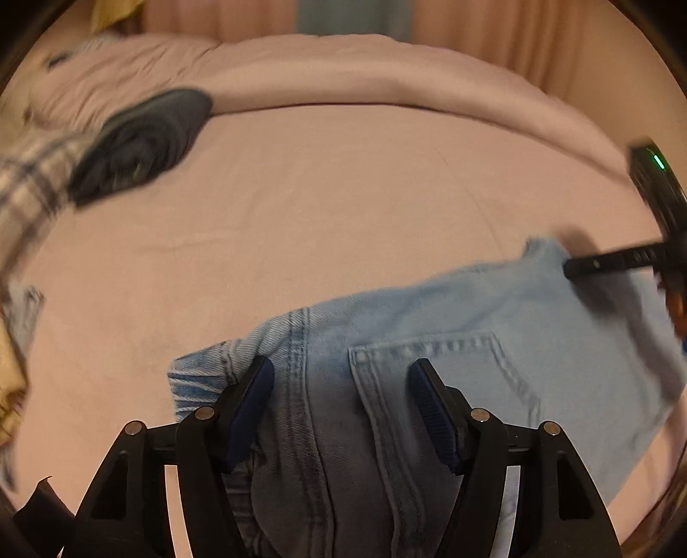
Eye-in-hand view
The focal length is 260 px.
- Of the surface at (307, 180) and the surface at (411, 331), which one is farther from the camera?
- The surface at (307, 180)
- Where along the depth axis is the surface at (299, 365), counting from the camera (centimetres)?
- 11.5 centimeters
- What is the distance between the camera and the surface at (401, 301) (centimetres)?
- 14.1 centimeters
- Find the distance between the surface at (509, 279) and the camera. Use centimetres.
- 15.9 centimeters
